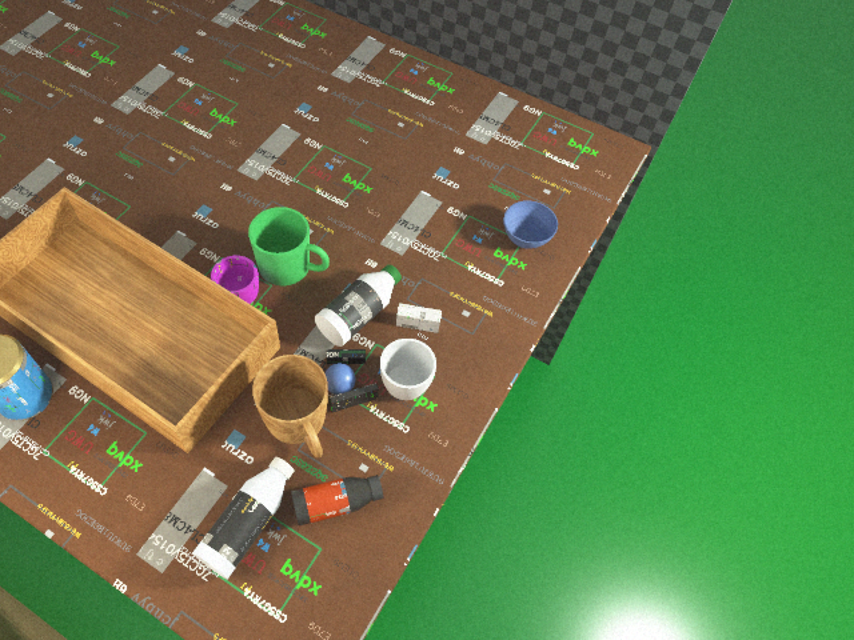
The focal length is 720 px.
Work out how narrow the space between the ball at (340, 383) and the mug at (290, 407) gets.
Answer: 1.1 cm
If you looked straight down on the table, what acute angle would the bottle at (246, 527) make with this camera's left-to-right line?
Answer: 60°
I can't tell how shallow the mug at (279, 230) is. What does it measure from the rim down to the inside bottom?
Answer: 7.9 cm
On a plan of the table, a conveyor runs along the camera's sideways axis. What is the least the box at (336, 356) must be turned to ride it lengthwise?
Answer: 4°
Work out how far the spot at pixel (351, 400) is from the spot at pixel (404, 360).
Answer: 10.0 cm
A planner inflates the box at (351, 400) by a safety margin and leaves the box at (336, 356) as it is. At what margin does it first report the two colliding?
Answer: 4.7 cm
